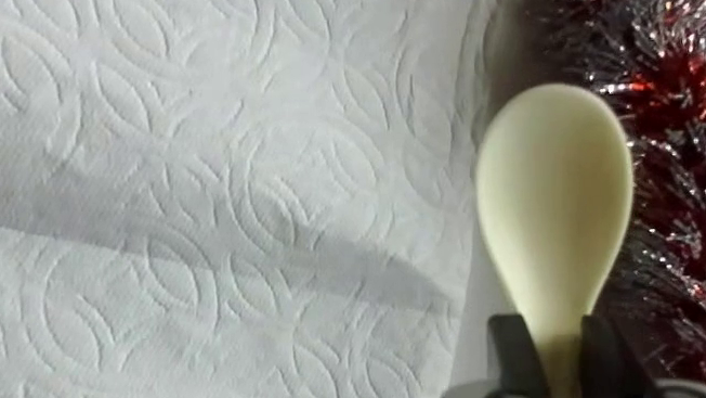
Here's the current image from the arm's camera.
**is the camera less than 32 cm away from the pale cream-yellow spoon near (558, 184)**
Yes

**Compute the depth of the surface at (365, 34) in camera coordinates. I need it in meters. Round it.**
About 0.30 m

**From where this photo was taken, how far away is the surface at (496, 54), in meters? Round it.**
About 0.32 m

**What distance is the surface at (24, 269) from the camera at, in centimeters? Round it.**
About 25 cm

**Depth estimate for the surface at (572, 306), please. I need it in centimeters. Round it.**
About 17 cm

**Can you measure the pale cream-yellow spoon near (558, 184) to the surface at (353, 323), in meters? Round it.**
About 0.12 m

